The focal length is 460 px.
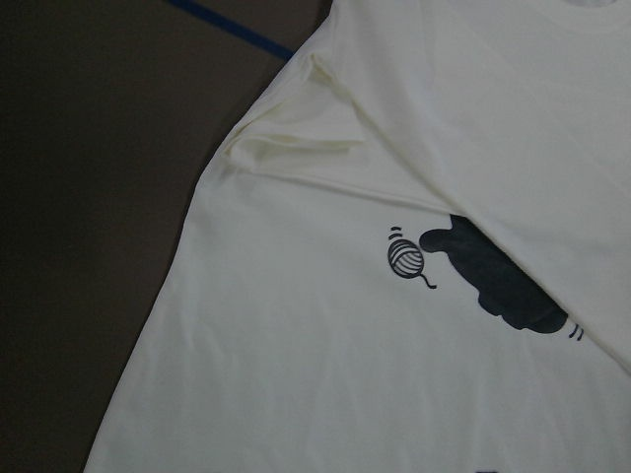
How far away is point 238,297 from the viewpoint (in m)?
0.31

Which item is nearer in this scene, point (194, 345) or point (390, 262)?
point (194, 345)

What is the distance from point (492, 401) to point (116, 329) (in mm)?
279

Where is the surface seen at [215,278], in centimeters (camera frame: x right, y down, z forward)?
(-6.7, 2.6, 30.4)

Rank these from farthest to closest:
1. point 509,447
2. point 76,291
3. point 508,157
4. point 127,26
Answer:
point 508,157, point 509,447, point 127,26, point 76,291

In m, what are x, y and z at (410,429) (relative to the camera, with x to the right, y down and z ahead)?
(0.068, 0.138, 0.332)

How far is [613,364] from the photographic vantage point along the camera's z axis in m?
0.40

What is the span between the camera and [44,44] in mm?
289

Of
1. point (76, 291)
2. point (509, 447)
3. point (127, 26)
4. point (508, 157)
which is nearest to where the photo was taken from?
point (76, 291)

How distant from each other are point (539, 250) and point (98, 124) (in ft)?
1.15

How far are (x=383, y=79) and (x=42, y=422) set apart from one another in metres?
0.33

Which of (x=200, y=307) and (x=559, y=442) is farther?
(x=559, y=442)

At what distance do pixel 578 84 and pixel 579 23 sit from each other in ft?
0.21

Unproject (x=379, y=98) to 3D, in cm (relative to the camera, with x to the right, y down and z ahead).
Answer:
(4.9, -11.0, 35.6)

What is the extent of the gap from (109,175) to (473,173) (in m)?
0.27

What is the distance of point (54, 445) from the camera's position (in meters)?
0.27

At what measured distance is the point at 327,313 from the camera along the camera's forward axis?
324 millimetres

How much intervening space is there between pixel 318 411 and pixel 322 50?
262 mm

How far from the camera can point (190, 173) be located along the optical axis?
307 mm

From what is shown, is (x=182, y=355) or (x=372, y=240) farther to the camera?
(x=372, y=240)

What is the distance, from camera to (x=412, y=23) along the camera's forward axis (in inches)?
14.75

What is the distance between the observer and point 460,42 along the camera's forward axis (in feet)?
1.27

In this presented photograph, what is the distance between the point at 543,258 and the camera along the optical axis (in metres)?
0.39
